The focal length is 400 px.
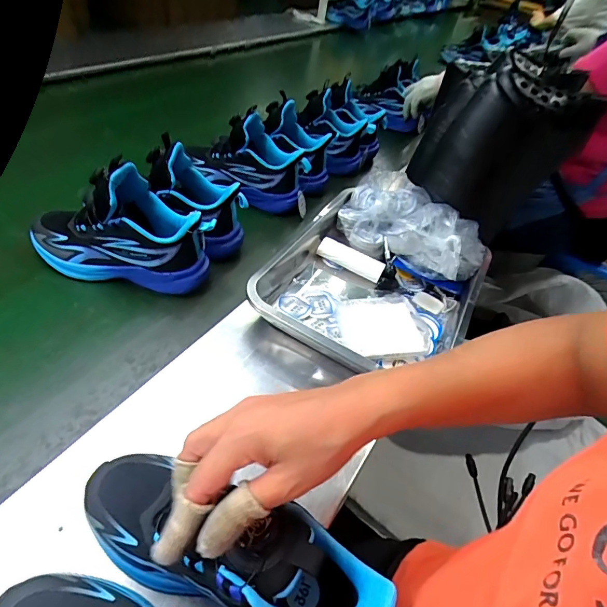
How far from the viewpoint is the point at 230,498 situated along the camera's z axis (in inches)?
9.34

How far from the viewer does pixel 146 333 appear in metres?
0.51

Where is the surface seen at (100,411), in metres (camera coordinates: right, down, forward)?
(-0.217, 0.115, 0.432)

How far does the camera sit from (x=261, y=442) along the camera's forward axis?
23.4cm

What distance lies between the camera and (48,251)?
542mm

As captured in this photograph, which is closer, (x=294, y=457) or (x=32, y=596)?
(x=294, y=457)

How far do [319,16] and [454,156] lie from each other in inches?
87.94

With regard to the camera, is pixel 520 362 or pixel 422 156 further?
pixel 422 156

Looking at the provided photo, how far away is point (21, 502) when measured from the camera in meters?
0.35

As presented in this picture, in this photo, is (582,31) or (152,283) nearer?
(152,283)

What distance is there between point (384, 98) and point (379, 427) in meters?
1.18

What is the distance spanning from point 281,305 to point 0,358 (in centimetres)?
32.8

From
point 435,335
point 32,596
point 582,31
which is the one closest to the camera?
point 32,596

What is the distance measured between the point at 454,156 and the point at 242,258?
37.3cm

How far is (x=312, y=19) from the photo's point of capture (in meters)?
2.30

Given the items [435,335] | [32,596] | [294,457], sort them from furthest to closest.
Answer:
[435,335] > [32,596] > [294,457]

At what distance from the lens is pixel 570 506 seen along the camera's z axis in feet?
0.59

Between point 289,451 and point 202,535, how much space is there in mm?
68

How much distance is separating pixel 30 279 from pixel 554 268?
123.2 centimetres

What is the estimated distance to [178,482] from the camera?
262 mm

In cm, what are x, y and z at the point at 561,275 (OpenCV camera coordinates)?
(70.2, -7.6, 110.0)

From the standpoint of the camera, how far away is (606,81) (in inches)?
30.47

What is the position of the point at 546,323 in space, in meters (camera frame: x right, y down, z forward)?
(0.190, 0.016, 0.315)
